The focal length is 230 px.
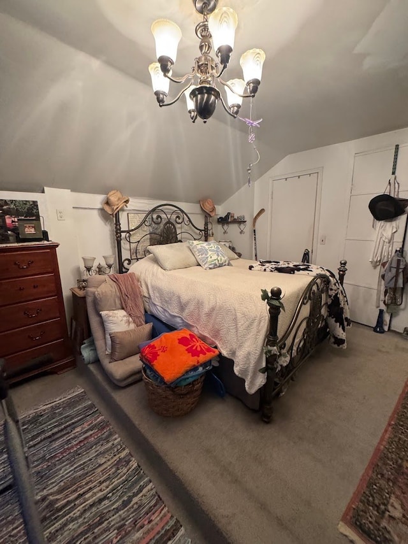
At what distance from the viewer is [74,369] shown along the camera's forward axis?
7.37ft

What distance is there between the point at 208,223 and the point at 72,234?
215 centimetres

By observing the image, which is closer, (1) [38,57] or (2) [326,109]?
(1) [38,57]

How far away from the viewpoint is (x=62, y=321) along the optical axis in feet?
7.08

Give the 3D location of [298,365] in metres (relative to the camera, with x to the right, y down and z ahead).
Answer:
(0.73, 0.72, 1.80)

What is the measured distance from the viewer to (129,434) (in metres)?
1.54

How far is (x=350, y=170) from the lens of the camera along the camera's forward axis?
295cm

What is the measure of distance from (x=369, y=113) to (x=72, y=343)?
3954mm

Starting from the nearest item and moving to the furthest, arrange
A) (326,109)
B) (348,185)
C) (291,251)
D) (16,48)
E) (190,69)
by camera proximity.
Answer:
(16,48) < (190,69) < (326,109) < (348,185) < (291,251)

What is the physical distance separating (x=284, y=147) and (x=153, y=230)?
85.6 inches

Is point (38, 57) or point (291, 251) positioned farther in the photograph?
point (291, 251)

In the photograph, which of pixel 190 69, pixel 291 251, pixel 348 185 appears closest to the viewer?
pixel 190 69

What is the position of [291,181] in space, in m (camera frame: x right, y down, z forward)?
(1.32, -1.36, 3.49)

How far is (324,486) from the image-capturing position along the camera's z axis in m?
1.17

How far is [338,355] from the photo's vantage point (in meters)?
2.33

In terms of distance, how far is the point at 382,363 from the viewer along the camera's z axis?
2195 millimetres

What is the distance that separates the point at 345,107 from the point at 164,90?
205 cm

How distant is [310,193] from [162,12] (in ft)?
8.80

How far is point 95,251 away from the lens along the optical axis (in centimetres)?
278

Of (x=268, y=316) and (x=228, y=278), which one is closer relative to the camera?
(x=268, y=316)

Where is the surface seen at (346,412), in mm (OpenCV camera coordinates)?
(997, 984, 1627)

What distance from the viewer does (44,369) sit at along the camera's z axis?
208cm

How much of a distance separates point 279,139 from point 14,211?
3.12 metres
